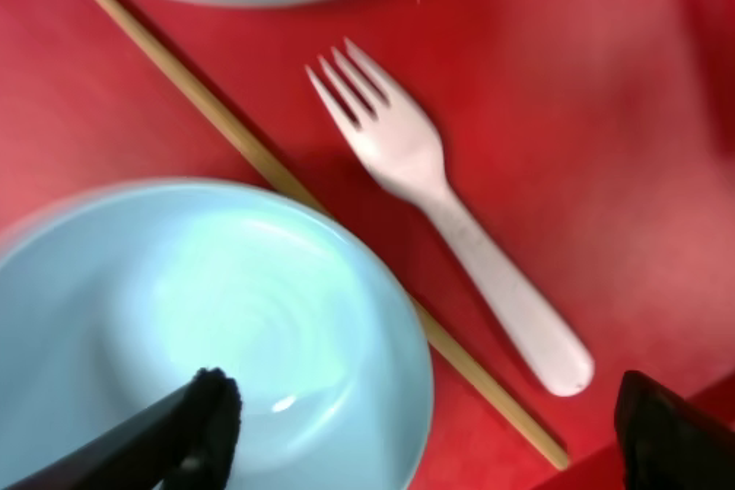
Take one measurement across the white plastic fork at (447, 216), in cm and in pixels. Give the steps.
True size ≈ 15.9 cm
Opposite edges: (333, 51), (570, 394)
Size in the image = sqrt((570 - 333)^2 + (394 - 51)^2) = 417 px
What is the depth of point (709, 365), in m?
0.217
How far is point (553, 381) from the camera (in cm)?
19.0
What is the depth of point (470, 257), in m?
0.174
